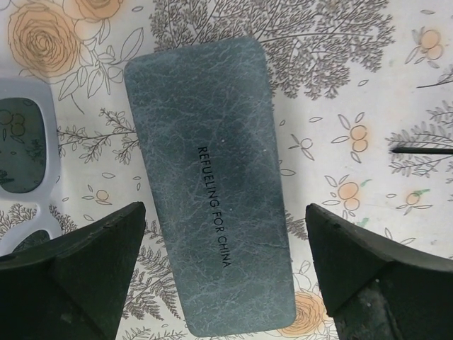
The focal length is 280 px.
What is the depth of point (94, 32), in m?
0.15
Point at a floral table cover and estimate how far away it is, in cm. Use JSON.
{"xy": [361, 69], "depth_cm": 15.5}
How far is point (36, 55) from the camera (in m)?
0.15
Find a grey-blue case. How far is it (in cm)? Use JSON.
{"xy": [200, 99], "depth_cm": 12.5}
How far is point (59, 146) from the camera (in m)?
0.17
